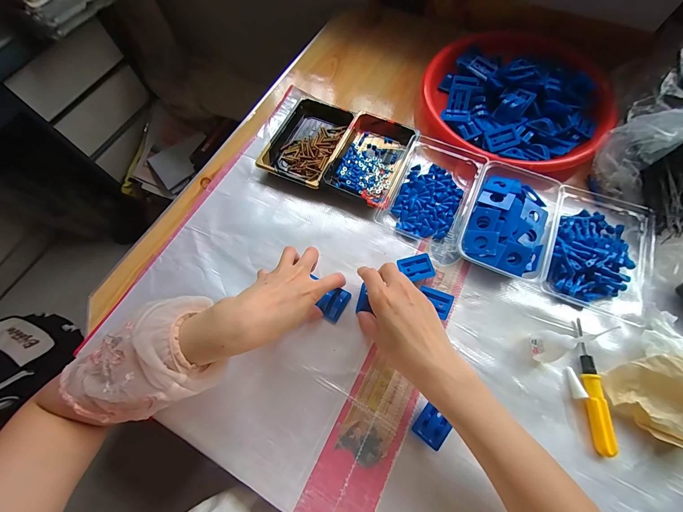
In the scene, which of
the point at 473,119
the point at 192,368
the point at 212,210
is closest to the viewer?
the point at 192,368

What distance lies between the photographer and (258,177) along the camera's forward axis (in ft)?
1.592

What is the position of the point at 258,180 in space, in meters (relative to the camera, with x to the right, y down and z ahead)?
(-0.134, -0.122, 0.482)

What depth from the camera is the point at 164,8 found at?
94.8cm

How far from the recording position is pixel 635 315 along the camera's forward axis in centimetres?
37.0

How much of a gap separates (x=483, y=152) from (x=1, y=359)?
5.084 feet

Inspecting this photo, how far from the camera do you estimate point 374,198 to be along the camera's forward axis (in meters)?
0.461

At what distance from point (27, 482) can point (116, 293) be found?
0.725 feet

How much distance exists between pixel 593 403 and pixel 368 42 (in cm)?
69.0

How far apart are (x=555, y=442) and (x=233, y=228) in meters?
0.483

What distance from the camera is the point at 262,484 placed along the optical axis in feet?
1.069

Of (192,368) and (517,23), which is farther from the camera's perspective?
(517,23)

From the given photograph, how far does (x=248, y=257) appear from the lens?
42.5 cm

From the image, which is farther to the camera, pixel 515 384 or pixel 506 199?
pixel 506 199

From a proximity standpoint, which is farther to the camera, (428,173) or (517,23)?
(517,23)

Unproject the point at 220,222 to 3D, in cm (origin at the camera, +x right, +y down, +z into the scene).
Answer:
(-18.2, -5.0, 44.8)

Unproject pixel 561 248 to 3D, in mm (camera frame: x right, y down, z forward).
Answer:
(287, -10, 390)

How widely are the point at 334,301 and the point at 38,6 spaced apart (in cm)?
96.8

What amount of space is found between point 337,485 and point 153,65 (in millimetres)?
1324

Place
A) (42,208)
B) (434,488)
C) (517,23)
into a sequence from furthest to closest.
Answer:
1. (42,208)
2. (517,23)
3. (434,488)

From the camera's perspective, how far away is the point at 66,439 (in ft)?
0.911

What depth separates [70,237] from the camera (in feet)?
4.241

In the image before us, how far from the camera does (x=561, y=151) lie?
46.2 centimetres
